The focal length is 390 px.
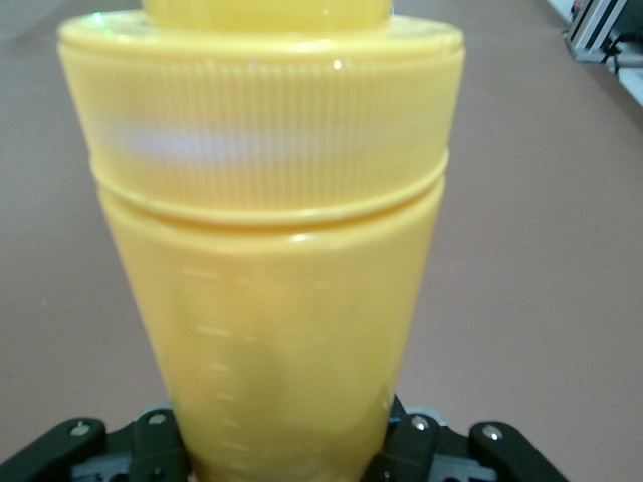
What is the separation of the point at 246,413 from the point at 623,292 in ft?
1.139

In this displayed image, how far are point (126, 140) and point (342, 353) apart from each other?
0.192 feet

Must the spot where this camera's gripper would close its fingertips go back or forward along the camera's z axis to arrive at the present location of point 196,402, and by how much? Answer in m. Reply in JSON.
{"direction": "back", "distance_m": 0.073}

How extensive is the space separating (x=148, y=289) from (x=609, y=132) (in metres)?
0.553

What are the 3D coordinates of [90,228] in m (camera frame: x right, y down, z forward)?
(-0.205, -0.012, 0.339)

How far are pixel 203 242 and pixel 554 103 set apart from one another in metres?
0.561

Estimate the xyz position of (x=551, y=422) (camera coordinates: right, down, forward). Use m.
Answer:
(0.147, 0.116, 0.249)

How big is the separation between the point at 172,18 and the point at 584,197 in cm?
43.2

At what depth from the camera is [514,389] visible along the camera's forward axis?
262 mm

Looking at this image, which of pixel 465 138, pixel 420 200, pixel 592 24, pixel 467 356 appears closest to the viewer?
pixel 420 200

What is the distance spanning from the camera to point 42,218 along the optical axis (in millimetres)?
344

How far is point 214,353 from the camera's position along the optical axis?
8.0cm

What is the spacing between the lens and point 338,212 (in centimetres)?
7.1

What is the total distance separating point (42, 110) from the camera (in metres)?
0.447

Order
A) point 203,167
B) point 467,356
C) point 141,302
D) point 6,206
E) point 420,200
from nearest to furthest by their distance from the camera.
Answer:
point 203,167 < point 141,302 < point 420,200 < point 467,356 < point 6,206

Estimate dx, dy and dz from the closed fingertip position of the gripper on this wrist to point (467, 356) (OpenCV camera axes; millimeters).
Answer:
(113, 22, 112)

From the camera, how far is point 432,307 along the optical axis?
30.0 cm

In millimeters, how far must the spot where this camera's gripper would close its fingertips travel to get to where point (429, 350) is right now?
144

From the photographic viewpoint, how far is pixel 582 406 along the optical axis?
0.256 m

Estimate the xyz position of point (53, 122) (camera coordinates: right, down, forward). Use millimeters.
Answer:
(-305, -136, 434)

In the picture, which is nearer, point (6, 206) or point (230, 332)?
point (230, 332)

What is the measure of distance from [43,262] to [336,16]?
1.124ft

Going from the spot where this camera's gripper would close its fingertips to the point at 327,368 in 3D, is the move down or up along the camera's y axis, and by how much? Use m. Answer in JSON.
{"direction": "up", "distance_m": 0.033}

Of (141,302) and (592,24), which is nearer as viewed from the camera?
(141,302)

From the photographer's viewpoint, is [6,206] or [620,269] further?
[6,206]

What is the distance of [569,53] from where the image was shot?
58.8 cm

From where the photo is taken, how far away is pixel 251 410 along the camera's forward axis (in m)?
0.086
